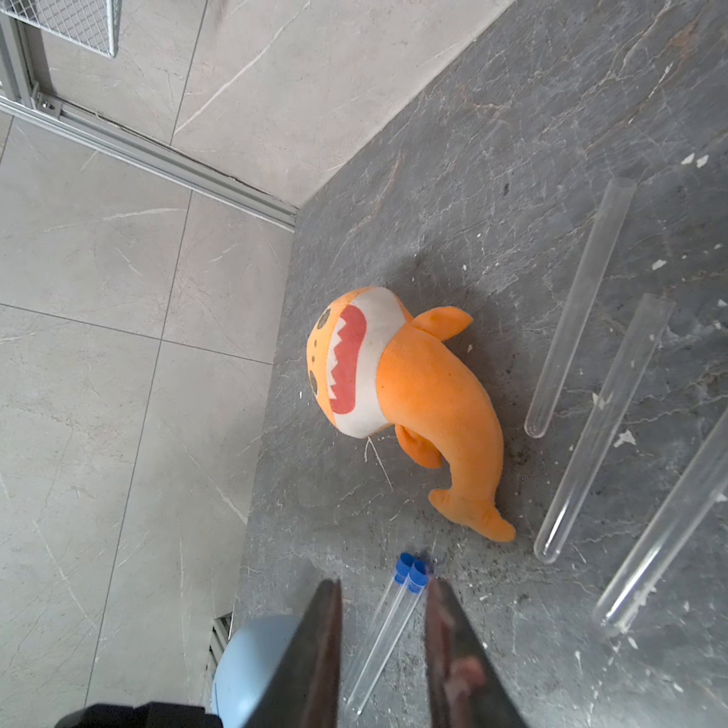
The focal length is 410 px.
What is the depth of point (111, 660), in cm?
62.3
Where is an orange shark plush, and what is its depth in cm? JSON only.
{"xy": [386, 372], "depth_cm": 29.2}
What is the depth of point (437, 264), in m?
0.38
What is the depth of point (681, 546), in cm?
18.9
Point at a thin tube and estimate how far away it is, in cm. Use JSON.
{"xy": [620, 188], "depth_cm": 24.1}
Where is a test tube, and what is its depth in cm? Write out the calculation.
Pixel: (653, 312)
Edges: (543, 561), (660, 297)
Size in pixels = sqrt((660 - 543)^2 + (561 - 297)^2) = 289 px
Real size: about 15.2 cm
Distance from the camera = focal length * real size / size in pixels = 410 * 15.2 / 289 = 21.6 cm
